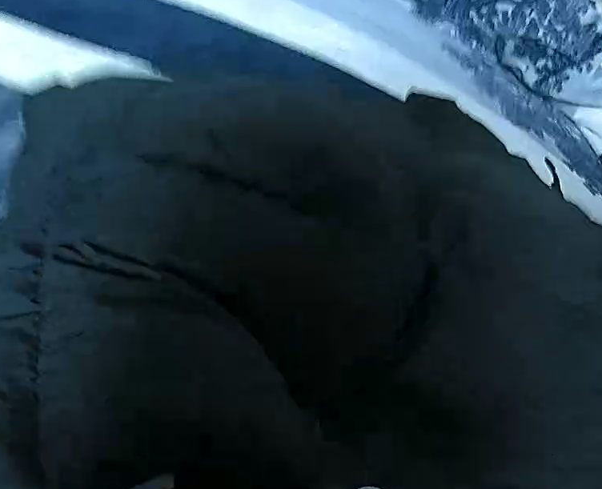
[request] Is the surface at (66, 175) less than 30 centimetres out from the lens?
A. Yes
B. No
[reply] A
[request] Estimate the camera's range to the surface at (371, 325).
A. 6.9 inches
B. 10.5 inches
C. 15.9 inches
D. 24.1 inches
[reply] A
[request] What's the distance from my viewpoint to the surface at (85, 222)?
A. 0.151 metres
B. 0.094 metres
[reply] A
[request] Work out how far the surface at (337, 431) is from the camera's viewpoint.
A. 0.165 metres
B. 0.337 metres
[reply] A
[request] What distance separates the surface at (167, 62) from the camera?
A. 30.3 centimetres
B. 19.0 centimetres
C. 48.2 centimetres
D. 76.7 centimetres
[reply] A
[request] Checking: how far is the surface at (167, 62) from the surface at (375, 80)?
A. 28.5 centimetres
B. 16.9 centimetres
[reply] B
